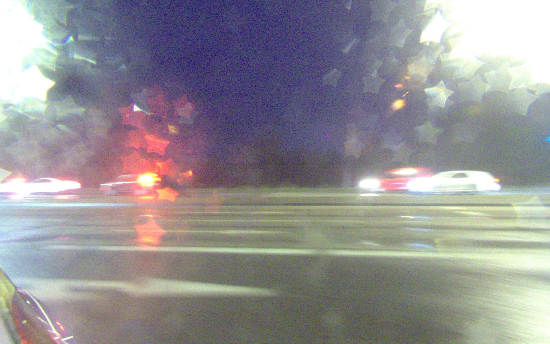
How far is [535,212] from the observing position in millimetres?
8799

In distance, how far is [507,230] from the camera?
20.8 feet

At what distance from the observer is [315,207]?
36.4 feet

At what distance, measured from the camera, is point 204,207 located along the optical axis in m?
12.0

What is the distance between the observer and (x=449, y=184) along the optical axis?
1699 centimetres

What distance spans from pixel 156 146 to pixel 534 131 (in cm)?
4930

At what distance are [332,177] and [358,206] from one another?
77.3 ft

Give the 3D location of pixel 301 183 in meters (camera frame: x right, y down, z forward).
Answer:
(3.75, 1.50, 34.52)

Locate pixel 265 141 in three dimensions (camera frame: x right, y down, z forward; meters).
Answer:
(-0.81, -4.12, 41.49)

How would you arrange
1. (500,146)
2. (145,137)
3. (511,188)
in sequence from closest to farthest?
(511,188) → (500,146) → (145,137)

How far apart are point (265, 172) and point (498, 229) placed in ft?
102

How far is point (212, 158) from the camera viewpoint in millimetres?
69691

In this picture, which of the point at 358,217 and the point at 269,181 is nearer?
the point at 358,217

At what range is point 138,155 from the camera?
4253 cm

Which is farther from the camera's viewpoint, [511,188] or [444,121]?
[444,121]

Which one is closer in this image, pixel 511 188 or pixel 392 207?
pixel 392 207

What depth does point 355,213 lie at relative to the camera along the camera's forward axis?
9.31 metres

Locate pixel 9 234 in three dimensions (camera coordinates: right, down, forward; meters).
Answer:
(-6.47, 1.52, 7.07)

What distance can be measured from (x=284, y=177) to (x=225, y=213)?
25.4 m

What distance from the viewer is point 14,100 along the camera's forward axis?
45.2 metres

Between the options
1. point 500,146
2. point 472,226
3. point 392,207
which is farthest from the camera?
point 500,146

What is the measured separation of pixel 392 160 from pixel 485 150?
12.4 metres

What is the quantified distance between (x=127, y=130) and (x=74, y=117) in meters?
11.3
